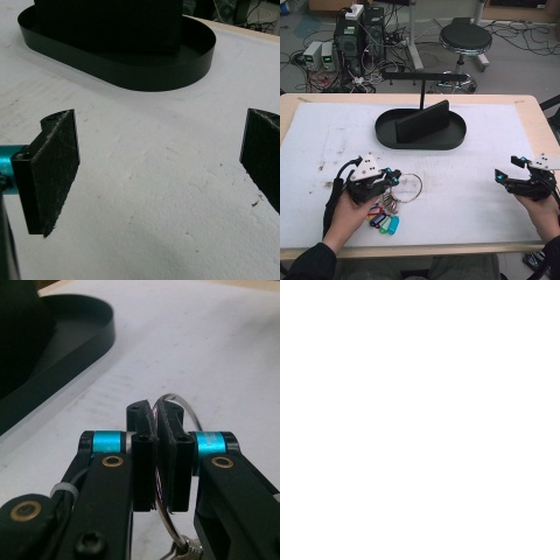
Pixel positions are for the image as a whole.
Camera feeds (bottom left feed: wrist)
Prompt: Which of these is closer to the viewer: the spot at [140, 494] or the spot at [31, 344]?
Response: the spot at [140, 494]

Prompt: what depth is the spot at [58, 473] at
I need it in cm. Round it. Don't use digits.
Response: nineteen centimetres

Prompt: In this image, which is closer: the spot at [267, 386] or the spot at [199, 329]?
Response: the spot at [267, 386]

